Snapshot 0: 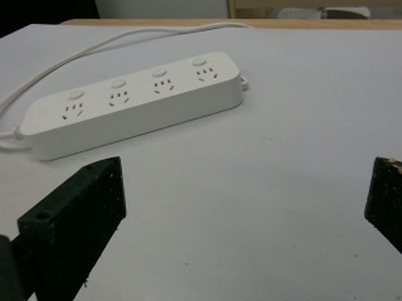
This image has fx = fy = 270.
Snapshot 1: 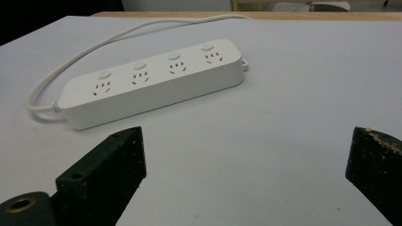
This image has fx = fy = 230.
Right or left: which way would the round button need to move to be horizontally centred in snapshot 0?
right
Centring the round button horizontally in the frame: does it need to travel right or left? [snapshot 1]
right
